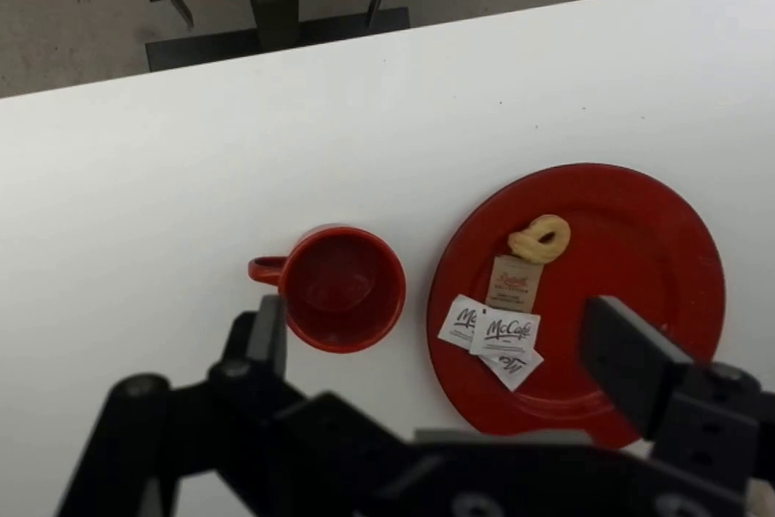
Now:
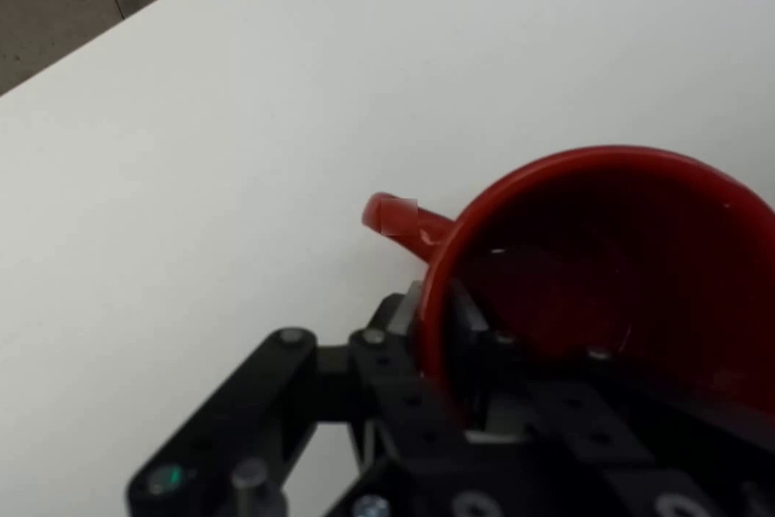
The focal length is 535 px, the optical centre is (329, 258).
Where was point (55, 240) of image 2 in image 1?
[42, 195]
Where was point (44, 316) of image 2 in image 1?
[27, 236]
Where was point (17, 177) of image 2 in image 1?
[22, 150]
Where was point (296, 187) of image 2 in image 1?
[194, 208]
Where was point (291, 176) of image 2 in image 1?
[193, 202]
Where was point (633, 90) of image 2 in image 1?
[361, 213]
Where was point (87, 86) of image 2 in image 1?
[80, 110]
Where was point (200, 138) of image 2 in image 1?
[145, 165]
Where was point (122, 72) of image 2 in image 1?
[105, 110]
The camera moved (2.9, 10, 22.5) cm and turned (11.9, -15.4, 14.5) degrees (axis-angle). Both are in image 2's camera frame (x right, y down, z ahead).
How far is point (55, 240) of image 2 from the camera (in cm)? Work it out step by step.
Same point in image 1: (42, 195)
Lens distortion: small
Corrected for the turn = (42, 195) rotated by (-11.9, 15.4, -14.5) degrees = (212, 357)
Disparity in x = 212 − 55 = 157 px
Pixels from centre = 212 − 329 = -117 px
Depth = (focal length × move right − pixels from centre × move ahead) ÷ disparity = (535 × 2.9 − (-117) × 22.5) ÷ 157 = (1551.5 − (-2632.5)) ÷ 157 = 4184 ÷ 157 = 26.6 cm
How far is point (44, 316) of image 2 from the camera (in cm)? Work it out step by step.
Same point in image 1: (27, 236)
Lens distortion: small
Corrected for the turn = (27, 236) rotated by (-11.9, 15.4, -14.5) degrees = (206, 398)
Disparity in x = 206 − 44 = 162 px
Pixels from centre = 206 − 329 = -123 px
Depth = (focal length × move right − pixels from centre × move ahead) ÷ disparity = (535 × 2.9 − (-123) × 22.5) ÷ 162 = (1551.5 − (-2767.5)) ÷ 162 = 4319 ÷ 162 = 26.7 cm
